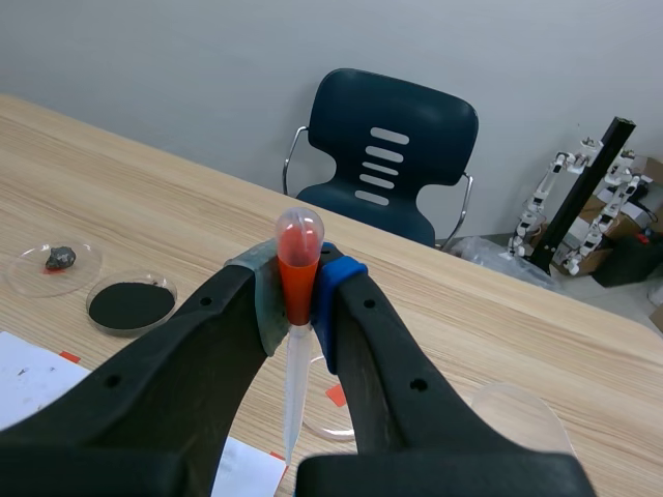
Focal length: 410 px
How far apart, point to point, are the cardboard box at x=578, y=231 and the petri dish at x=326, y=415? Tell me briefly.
Best guess: 1.750 m.
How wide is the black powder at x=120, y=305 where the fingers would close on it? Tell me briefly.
Probably around 0.082 m.
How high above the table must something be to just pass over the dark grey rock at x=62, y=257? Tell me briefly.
It reaches 0.019 m.
